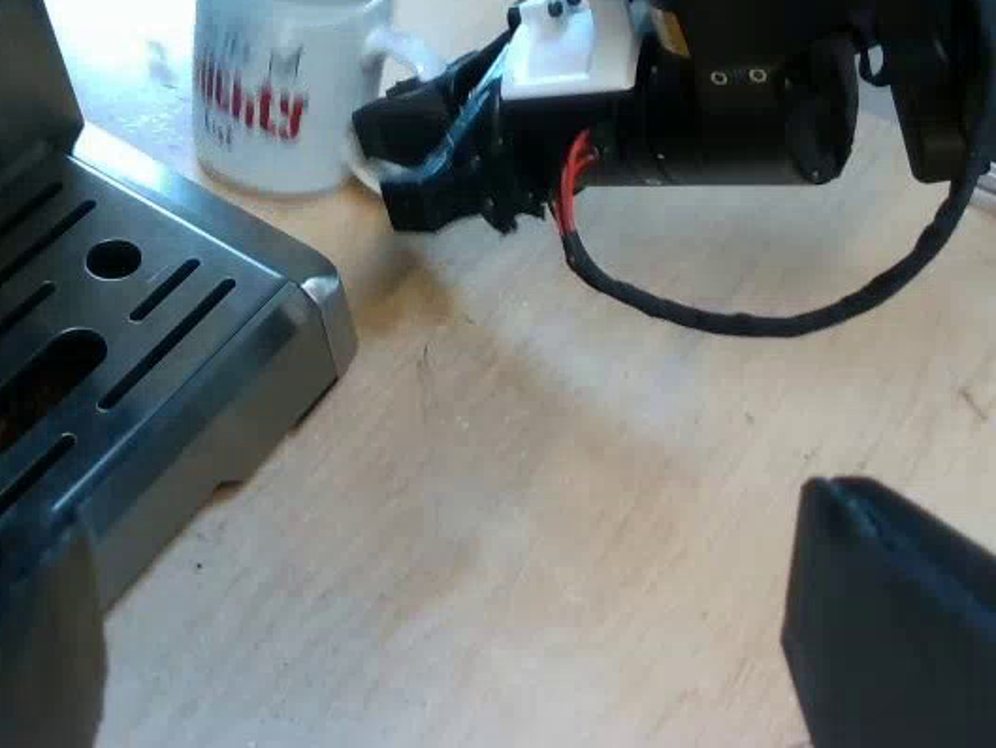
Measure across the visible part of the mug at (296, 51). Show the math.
Real size ≈ 9.3 cm
Edge pixels: (194, 48), (435, 56)
Size in pixels = √((435 − 194)² + (56 − 48)²) = 241 px
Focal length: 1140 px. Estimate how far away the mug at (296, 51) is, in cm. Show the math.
Depth = focal length × real size / size in pixels = 1140 × 9.3 / 241 = 44.0 cm
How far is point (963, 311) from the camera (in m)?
0.498
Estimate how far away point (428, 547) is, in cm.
40.1
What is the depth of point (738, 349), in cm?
47.3
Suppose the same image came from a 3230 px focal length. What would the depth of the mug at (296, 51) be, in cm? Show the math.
Depth = focal length × real size / size in pixels = 3230 × 9.3 / 241 = 124.6 cm
